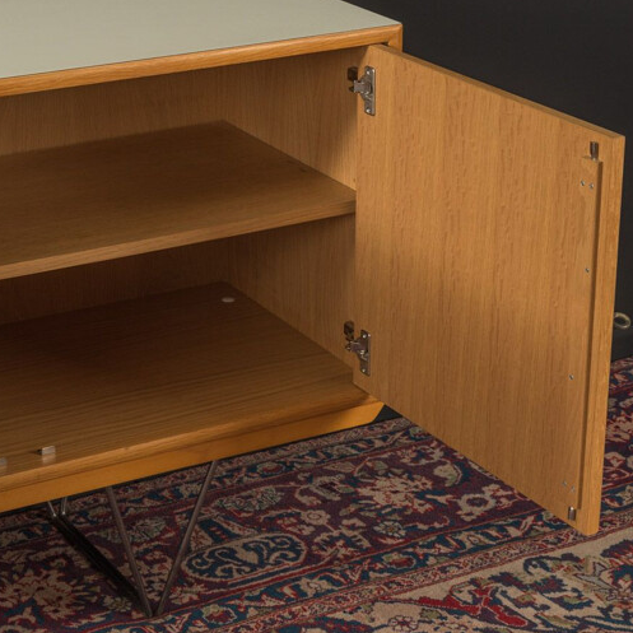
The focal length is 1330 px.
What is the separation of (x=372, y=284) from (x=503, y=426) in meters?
0.33

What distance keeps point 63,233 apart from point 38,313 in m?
0.55

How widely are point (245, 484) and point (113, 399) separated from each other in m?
0.73

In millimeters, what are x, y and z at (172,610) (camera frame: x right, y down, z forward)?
(-247, 504, 2285)

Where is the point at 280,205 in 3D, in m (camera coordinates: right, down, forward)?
(-0.05, -0.16, 1.96)

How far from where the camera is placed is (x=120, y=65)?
1.68 meters

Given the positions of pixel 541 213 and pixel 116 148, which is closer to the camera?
pixel 541 213

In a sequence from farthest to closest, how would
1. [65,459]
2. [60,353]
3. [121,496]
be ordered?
[121,496] → [60,353] → [65,459]

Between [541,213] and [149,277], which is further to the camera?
[149,277]

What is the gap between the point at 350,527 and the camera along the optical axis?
2553 mm

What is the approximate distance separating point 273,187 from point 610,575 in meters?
0.97

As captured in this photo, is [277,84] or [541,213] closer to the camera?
[541,213]

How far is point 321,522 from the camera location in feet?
8.42

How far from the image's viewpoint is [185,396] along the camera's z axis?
205cm

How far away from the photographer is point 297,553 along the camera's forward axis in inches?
97.0

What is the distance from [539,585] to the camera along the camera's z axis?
93.7 inches

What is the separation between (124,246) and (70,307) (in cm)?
61

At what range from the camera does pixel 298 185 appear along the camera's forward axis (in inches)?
80.2

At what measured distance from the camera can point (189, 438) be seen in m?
1.95

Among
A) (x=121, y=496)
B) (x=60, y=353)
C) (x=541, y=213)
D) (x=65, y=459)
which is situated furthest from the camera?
(x=121, y=496)

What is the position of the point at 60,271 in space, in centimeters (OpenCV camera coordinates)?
(-46, -8, 238)

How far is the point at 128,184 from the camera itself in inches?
81.8

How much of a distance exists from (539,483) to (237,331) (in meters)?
0.73
